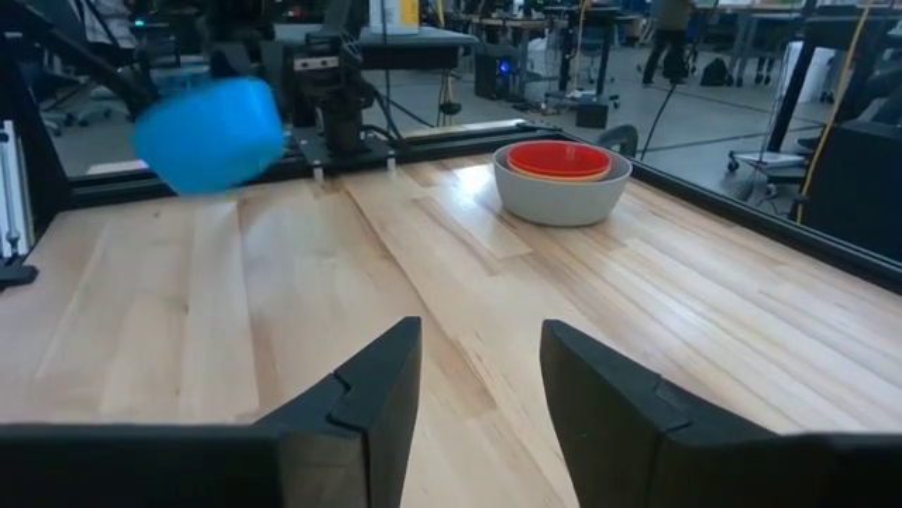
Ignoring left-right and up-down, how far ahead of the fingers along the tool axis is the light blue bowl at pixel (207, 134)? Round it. 25 centimeters
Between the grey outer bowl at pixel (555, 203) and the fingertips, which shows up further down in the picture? the fingertips
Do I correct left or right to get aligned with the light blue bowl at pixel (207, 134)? left
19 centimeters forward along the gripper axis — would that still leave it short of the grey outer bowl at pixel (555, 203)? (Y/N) Y
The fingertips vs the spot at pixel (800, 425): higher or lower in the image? higher
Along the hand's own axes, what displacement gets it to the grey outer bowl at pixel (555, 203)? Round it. 11 centimeters right, 6 centimeters down and 39 centimeters forward
